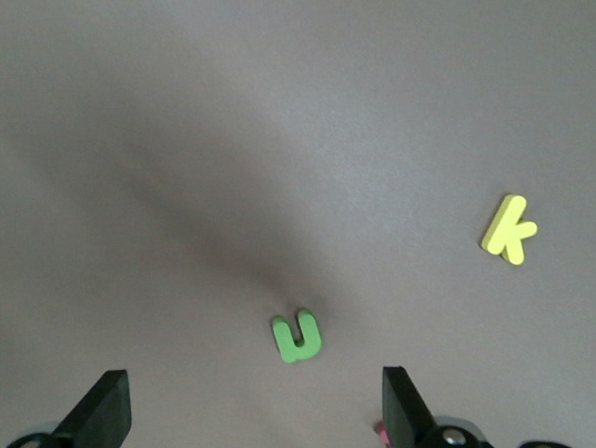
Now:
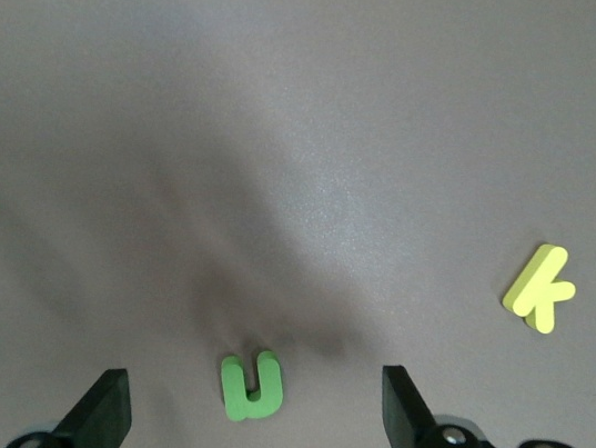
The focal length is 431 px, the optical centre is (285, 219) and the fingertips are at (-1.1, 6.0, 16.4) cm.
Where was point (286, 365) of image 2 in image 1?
[320, 317]
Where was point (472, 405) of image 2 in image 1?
[471, 327]
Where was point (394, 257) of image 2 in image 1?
[389, 224]
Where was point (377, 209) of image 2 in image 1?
[370, 189]
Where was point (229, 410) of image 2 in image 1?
[283, 355]
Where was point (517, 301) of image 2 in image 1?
[491, 243]
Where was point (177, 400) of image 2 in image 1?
[244, 353]
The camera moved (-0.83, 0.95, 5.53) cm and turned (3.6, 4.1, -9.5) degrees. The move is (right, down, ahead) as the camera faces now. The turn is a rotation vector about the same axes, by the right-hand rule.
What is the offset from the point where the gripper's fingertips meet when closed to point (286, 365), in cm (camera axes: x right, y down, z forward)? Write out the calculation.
Same point in image 1: (320, 317)
Lens distortion: small
With the camera's turn undone = (320, 317) rotated by (-3.6, -4.1, 9.5) degrees = (270, 348)
Disparity in y = 348 - 365 = -17 px
Pixels from centre = 348 - 219 = 129 px
Depth = (focal length * move down - pixels from centre * move ahead) / disparity = (431 * 0.95 - 129 * 5.53) / (-17) = (409.45 - 713.37) / (-17) = -303.92 / (-17) = 17.9 cm
Right of the camera = (x - centre x) * depth / focal length = (286 - 285) * 17.9 / 431 = 0.0 cm
Down from the camera = (y - centre y) * depth / focal length = (365 - 219) * 17.9 / 431 = 6.1 cm
Offset = (right, down, depth) - fingertips = (0.0, 6.1, 17.9) - (-1.1, 6.0, 16.4) = (1.1, 0.1, 1.5) cm
Is that point where the fingertips would close? maybe
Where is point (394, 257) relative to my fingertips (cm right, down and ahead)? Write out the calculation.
Same point in image 1: (389, 224)
Lens distortion: small
With the camera's turn undone = (389, 224) rotated by (-3.6, -4.1, 9.5) degrees = (353, 265)
Disparity in x = 353 - 394 = -41 px
Pixels from centre = 353 - 285 = 68 px
Depth = (focal length * move right - pixels from centre * move ahead) / disparity = (431 * (-0.83) - 68 * 5.53) / (-41) = (-357.73 - 376.04) / (-41) = -733.77 / (-41) = 17.9 cm
Right of the camera = (x - centre x) * depth / focal length = (394 - 285) * 17.9 / 431 = 4.5 cm
Down from the camera = (y - centre y) * depth / focal length = (257 - 219) * 17.9 / 431 = 1.6 cm
Offset = (right, down, depth) - fingertips = (4.5, 1.6, 17.9) - (-1.1, 6.0, 16.4) = (5.6, -4.4, 1.5) cm
Is that point where the fingertips would close? no
